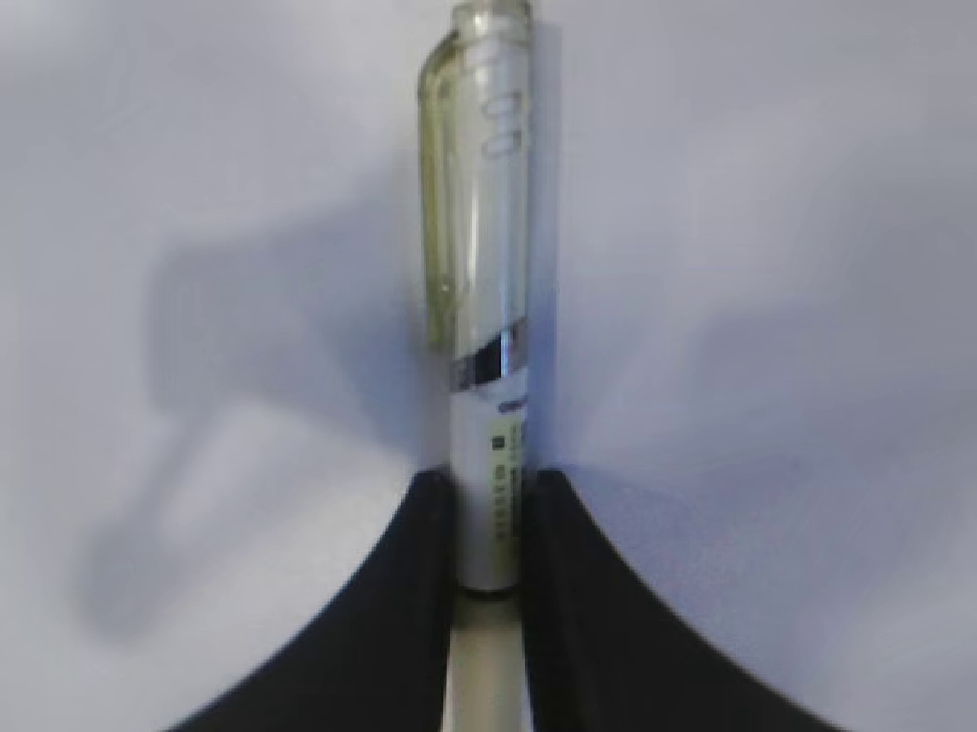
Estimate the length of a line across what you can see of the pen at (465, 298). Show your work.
Actual size: about 1.5 cm
Opposite edges: (428, 298), (525, 298)
Apparent size = 525 - 428 = 97 px
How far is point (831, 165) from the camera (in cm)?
10.6
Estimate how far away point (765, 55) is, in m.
0.103
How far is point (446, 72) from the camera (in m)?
0.101
